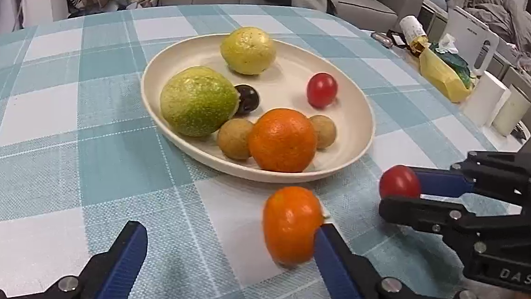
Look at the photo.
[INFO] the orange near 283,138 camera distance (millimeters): 156
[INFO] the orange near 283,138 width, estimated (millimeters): 39
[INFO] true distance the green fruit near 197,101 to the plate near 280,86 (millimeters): 125
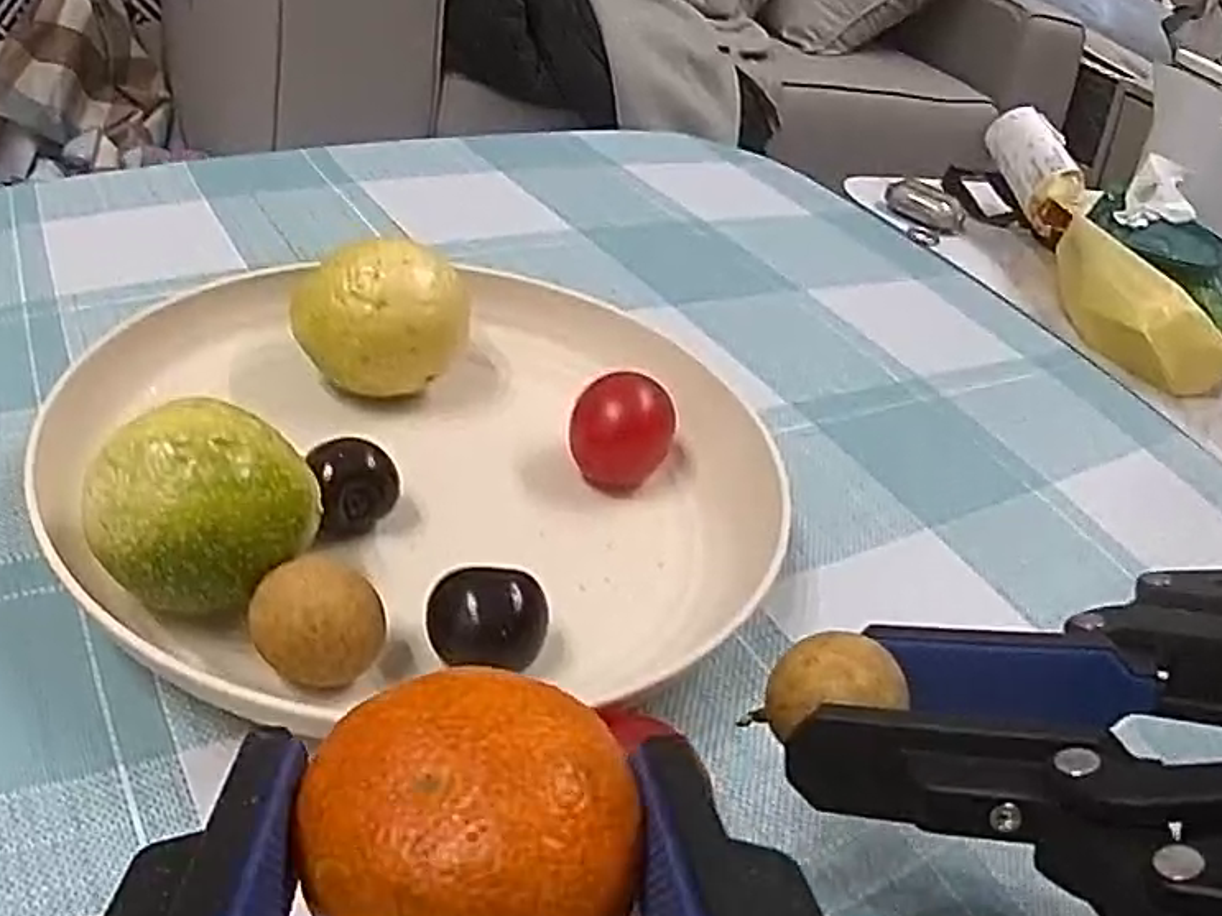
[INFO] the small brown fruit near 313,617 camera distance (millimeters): 204
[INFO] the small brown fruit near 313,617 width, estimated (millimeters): 28
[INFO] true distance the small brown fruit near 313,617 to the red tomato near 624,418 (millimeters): 109
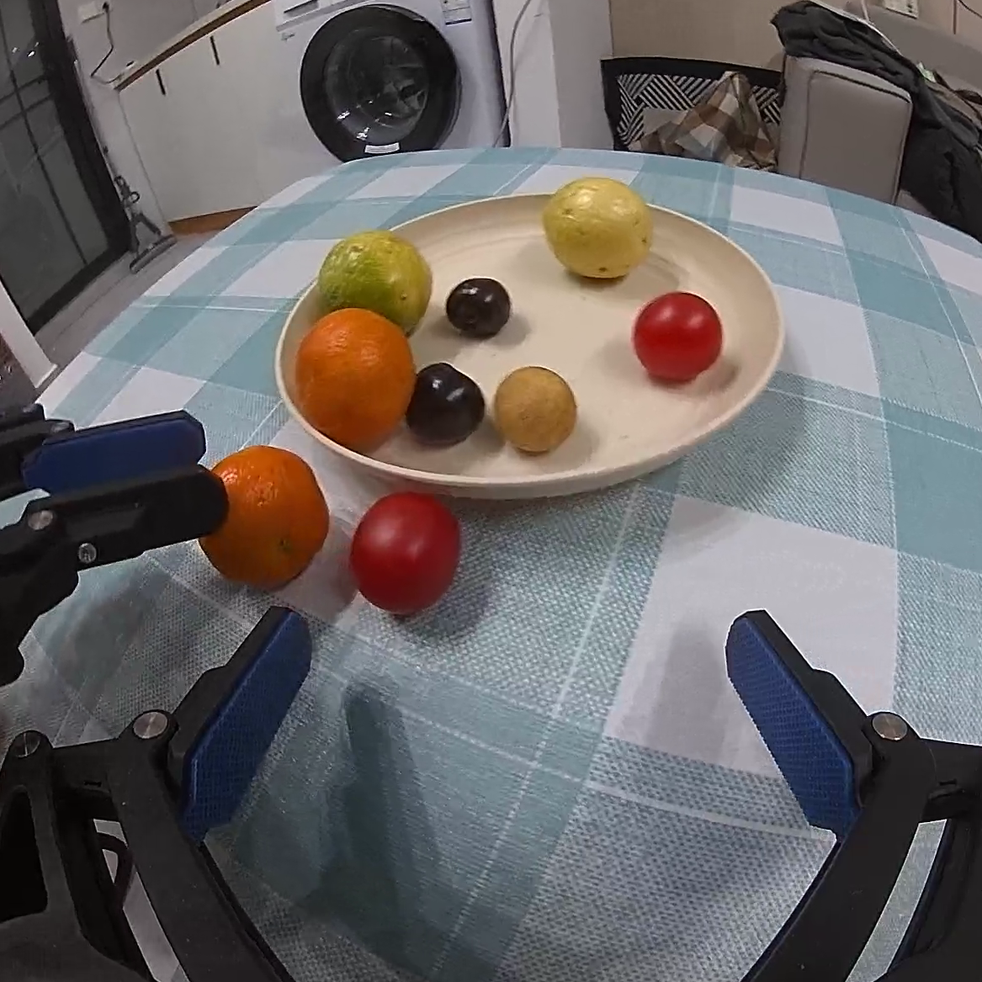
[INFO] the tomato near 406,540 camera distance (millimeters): 123
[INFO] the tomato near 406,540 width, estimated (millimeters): 27
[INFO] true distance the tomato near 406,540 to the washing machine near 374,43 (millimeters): 1449
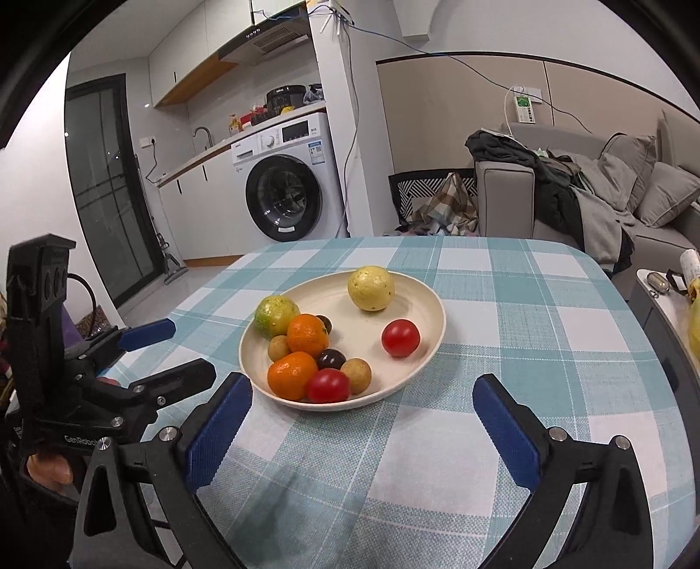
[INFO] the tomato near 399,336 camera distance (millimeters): 213
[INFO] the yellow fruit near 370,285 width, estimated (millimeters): 48
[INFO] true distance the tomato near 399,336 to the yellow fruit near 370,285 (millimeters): 70
